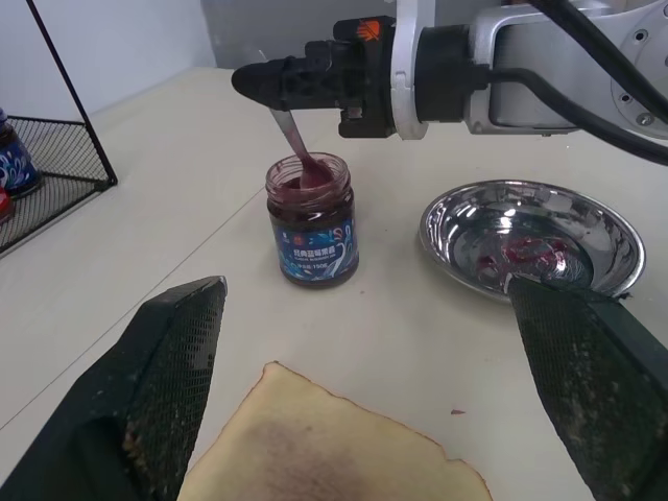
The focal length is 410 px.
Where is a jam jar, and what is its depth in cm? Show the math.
Location: (311, 218)
Edge pixels: (273, 223), (353, 217)
Size in the image = √((353 - 273)² + (223 - 217)²) = 80 px
Real size ≈ 4.9 cm
Depth = focal length × real size / size in the image = 410 × 4.9 / 80 = 25.1 cm
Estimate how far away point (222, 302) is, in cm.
10.4
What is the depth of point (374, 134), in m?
0.221
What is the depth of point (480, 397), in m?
0.207
